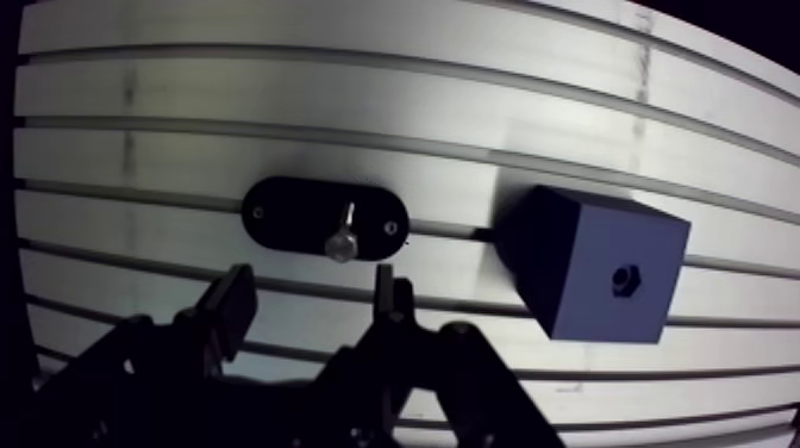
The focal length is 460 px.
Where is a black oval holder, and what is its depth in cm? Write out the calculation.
Position in the image: (287, 215)
Edge pixels: (241, 211), (408, 229)
Span in pixels = √((408 − 241)² + (229 − 211)²) = 168 px
Real span ≈ 10.4 cm
Depth = focal length × real span / span in pixels = 460 × 10.4 / 168 = 28.5 cm
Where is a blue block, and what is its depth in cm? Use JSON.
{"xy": [573, 256], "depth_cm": 21.8}
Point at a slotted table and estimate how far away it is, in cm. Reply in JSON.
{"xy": [356, 112], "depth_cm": 26.8}
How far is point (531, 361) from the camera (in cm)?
31.2
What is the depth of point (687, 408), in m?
0.329
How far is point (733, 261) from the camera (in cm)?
30.1
